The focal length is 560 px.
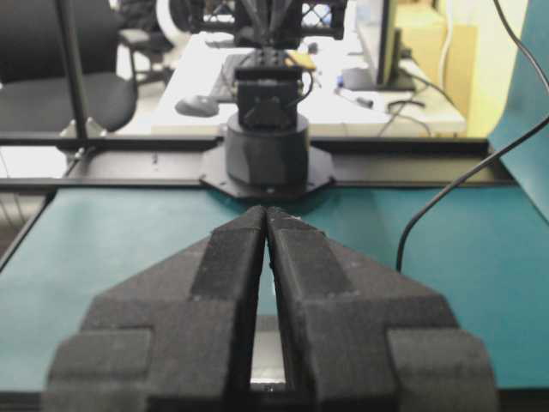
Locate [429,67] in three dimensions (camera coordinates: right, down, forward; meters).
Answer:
(0.487, -0.446, 1.720)

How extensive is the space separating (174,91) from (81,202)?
21.78 inches

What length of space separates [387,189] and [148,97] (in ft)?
8.670

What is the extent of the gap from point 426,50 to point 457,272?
1291 mm

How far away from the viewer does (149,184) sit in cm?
71.7

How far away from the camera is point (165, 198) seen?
69.6cm

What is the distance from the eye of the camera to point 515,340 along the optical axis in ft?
1.581

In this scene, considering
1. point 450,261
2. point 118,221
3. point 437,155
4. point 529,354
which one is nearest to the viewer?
point 529,354

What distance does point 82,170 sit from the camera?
75.3 cm

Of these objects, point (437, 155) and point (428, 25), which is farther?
point (428, 25)

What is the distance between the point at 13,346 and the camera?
0.472 m

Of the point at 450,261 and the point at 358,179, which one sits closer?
the point at 450,261

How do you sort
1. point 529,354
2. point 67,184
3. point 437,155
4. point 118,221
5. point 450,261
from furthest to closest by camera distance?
point 437,155 > point 67,184 > point 118,221 > point 450,261 > point 529,354

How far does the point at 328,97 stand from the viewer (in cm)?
115.9

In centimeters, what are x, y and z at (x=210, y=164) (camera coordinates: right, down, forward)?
(-7.9, -6.1, 71.9)

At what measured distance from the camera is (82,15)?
5.722ft

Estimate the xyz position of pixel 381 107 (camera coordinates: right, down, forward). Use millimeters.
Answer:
(218, -207, 1109)

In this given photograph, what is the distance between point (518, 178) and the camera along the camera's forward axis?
2.336ft

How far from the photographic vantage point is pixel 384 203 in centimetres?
67.0

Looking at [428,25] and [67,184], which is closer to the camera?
[67,184]

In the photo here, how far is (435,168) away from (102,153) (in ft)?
1.540

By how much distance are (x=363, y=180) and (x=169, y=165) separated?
0.266 m

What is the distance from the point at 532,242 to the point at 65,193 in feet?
1.831
